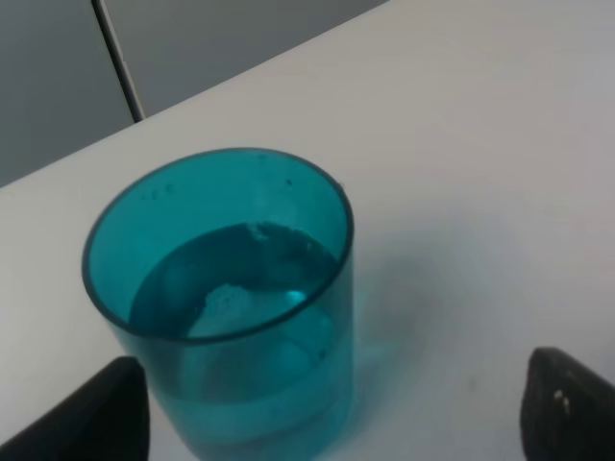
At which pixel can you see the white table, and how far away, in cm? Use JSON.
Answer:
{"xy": [462, 144], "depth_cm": 33.2}

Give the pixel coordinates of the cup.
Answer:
(225, 308)

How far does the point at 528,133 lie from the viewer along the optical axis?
1.093ft

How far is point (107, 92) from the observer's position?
472mm

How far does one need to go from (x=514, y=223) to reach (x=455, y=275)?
0.044 meters

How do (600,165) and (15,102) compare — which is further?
(15,102)

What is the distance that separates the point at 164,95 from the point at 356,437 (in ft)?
1.213

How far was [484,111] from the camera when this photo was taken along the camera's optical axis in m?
0.351

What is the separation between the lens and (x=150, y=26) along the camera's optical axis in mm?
459

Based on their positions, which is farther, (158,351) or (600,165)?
(600,165)

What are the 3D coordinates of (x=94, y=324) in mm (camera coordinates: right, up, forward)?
(-98, -45, 273)

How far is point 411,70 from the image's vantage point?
1.280 feet

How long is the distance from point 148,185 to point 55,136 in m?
0.308

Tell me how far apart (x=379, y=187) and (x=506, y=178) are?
0.219ft

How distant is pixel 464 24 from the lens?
42.3 cm

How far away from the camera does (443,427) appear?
219 millimetres

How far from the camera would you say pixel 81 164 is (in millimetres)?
357

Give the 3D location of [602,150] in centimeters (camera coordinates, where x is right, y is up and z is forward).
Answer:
(15.8, 4.1, 31.6)

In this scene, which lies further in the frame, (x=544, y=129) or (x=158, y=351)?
(x=544, y=129)
